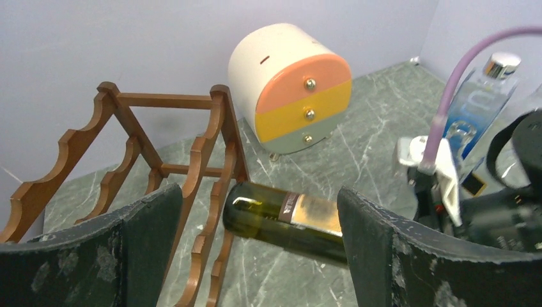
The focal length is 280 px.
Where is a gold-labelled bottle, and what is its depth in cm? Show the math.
Location: (287, 219)
Endpoints: (282, 247), (295, 193)
Apparent size = sqrt((295 - 282)^2 + (247 - 193)^2) = 56 px
Real size ≈ 6.5 cm
Depth = focal length * real size / apparent size = 280 * 6.5 / 56 = 32.5 cm
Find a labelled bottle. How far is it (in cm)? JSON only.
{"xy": [486, 89], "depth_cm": 37.8}
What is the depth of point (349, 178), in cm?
62.9
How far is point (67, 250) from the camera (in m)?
0.06
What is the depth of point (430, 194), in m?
0.25
